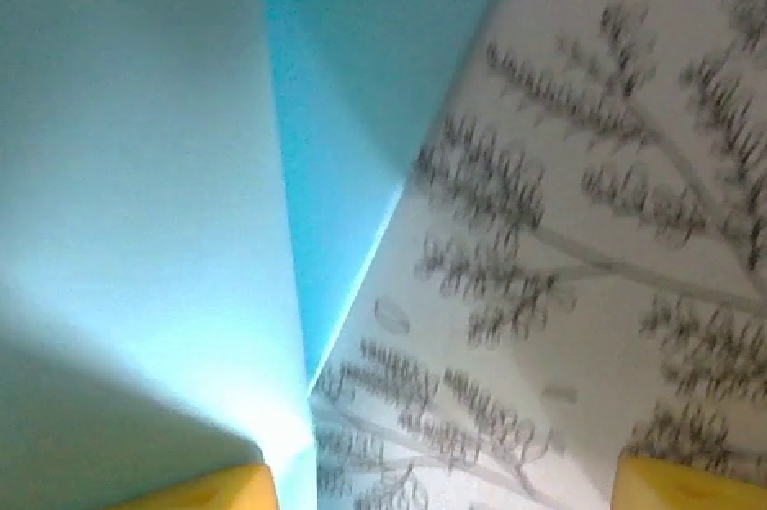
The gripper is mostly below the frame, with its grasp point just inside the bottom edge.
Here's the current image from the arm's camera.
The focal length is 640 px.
What move in the gripper's own frame would carry the fingertips to the light-blue paper at pixel column 103, row 267? No need to be exact. Use a full sentence.
I can touch the light-blue paper at pixel column 103, row 267 with my fingertips by moving 2 inches left, 1 inch up and 0 inches forward.
